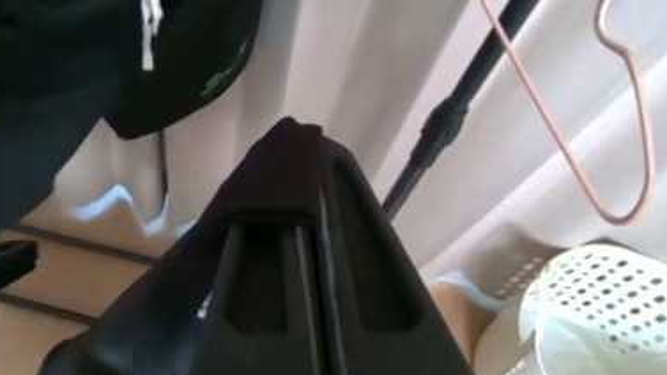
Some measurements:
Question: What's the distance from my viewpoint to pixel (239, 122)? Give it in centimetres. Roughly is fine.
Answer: 102 cm

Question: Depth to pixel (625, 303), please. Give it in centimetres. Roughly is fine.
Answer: 130 cm

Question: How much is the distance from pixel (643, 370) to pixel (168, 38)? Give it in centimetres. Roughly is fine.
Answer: 122 cm

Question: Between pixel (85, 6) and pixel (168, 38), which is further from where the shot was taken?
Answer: pixel (168, 38)

